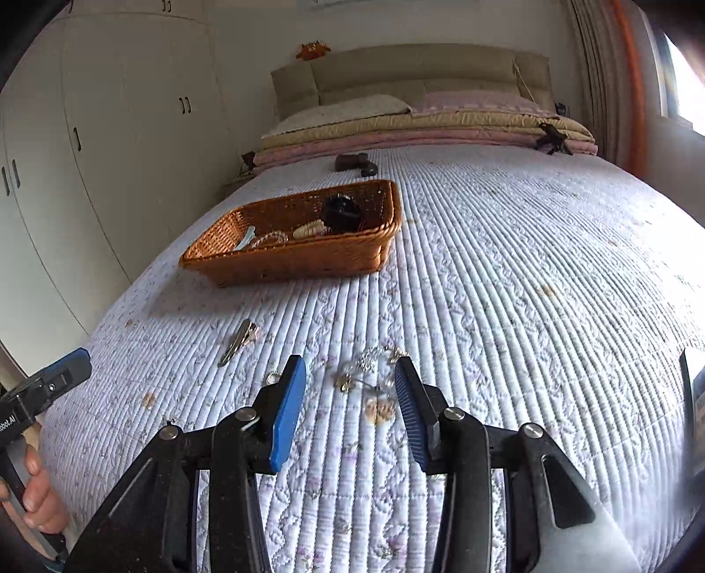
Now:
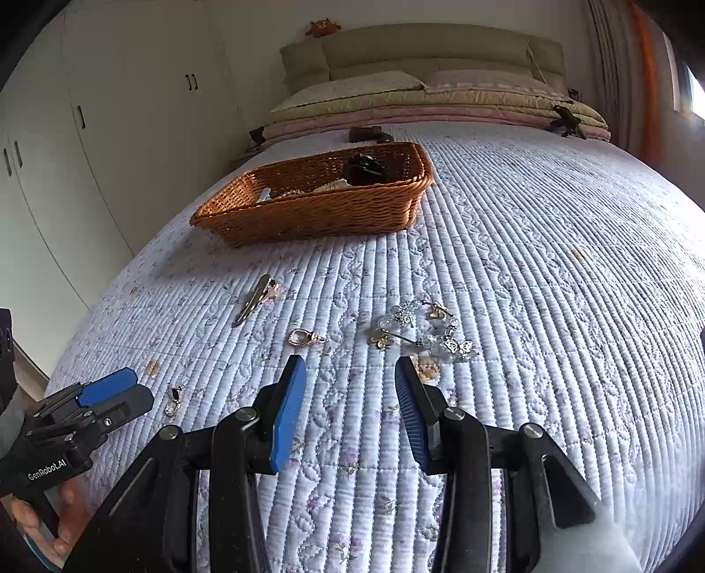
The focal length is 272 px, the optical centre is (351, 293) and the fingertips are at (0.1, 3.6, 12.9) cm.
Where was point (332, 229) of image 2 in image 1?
[309, 273]
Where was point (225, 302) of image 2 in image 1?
[212, 342]
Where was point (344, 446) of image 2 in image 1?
[310, 475]
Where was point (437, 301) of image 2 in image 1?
[399, 346]
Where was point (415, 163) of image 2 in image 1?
[386, 207]
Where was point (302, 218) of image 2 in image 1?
[280, 264]
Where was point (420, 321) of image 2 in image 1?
[382, 366]
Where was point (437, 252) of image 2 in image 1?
[405, 296]
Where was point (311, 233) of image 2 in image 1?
[290, 276]
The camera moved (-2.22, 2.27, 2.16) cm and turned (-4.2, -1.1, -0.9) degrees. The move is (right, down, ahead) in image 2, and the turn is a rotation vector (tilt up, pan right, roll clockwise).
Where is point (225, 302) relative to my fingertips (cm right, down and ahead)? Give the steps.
Match in image 1: (212, 342)
Lens distortion: too large to triangulate
Depth ≈ 25.1 cm
Right of the camera ≈ -12.7 cm
Down from the camera ≈ 0.9 cm
Offset = (right, down, depth) - fingertips = (-12.7, 0.9, 25.1) - (0.1, 3.6, 12.9) = (-12.8, -2.7, 12.2) cm
Between the fingers? no
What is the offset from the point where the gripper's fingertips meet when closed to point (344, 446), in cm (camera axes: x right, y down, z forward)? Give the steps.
Match in image 1: (310, 475)
Lens distortion: too large to triangulate
Depth ≈ 13.4 cm
Right of the camera ≈ -0.4 cm
Down from the camera ≈ 8.5 cm
Offset = (right, down, depth) - fingertips = (-0.4, 8.5, 13.4) - (0.1, 3.6, 12.9) = (-0.5, 4.9, 0.5) cm
Between the fingers? no
